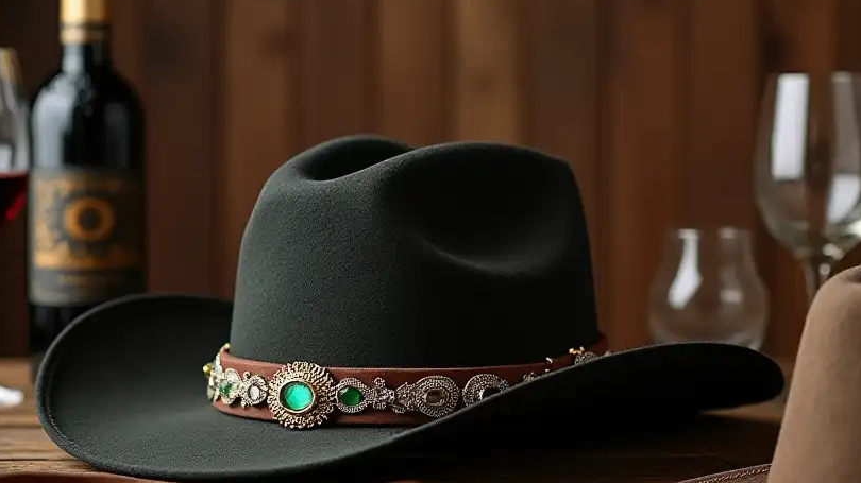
The small glass vase lies at roughly 1.48 m from the camera.
Of the hat crown @ (414, 259) and the wine bottle, the lower depth value goes to the hat crown.
The surface at (233, 362) sits 1.22 m from the camera.
The range from the camera to the black cowboy hat @ (378, 332) is 1.18 m.
The depth of the surface at (41, 223) is 1.43 m.
Between the black cowboy hat @ (378, 332) and the small glass vase @ (708, 289), the distance is 0.36 m.
Looking through the camera, the surface at (489, 311) is about 1.19 m away.
